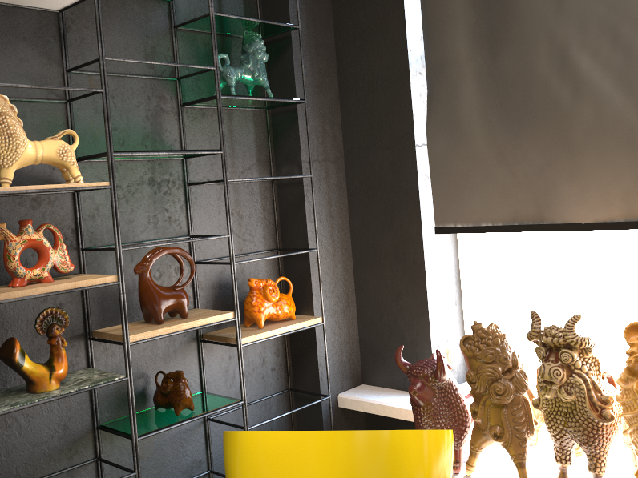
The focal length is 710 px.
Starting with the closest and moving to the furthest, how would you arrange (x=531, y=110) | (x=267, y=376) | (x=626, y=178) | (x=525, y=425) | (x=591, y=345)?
(x=591, y=345) < (x=525, y=425) < (x=626, y=178) < (x=531, y=110) < (x=267, y=376)

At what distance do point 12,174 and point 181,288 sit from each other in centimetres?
79

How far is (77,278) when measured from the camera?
2.52 m

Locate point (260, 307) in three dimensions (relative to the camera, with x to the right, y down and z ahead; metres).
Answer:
(-0.25, 0.29, 3.07)

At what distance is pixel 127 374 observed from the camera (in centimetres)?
253

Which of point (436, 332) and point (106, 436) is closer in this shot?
point (106, 436)

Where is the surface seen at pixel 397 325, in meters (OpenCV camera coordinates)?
(0.37, 0.41, 3.37)

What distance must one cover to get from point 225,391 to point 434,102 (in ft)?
5.15

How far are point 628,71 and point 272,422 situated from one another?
216cm

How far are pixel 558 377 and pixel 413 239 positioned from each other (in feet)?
4.12

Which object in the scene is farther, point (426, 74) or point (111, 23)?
point (426, 74)

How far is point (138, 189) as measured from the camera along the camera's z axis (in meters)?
2.87

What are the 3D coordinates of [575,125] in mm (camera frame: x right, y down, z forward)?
(967, -428, 2623)

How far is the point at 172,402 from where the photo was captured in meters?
2.76

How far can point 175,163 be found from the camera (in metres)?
2.99

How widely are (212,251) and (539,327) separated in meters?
1.51

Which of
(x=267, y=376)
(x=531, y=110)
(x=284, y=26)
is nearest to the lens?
(x=531, y=110)

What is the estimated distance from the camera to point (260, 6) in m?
3.35

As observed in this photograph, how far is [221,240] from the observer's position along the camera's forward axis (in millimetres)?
3168

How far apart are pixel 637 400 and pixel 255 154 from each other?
1.99 metres

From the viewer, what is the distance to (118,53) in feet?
9.21

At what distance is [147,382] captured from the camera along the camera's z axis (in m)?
2.89

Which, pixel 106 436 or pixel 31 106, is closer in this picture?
pixel 31 106
